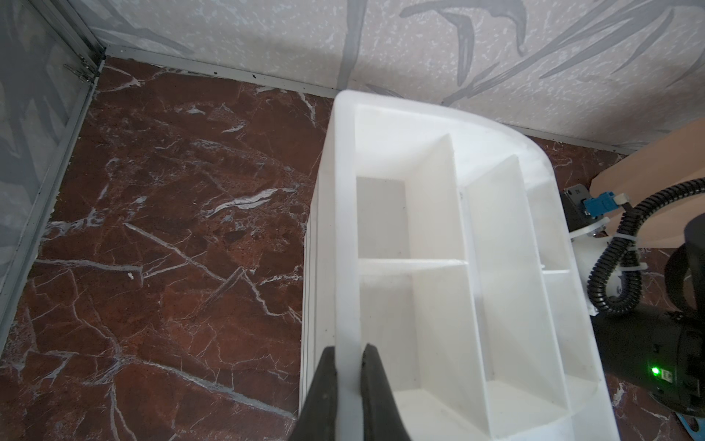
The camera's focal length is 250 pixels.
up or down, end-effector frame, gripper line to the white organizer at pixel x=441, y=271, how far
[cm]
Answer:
It's 0.5cm up.
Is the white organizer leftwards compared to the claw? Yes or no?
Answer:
no
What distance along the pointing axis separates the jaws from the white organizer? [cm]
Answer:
Estimated 4.3cm.
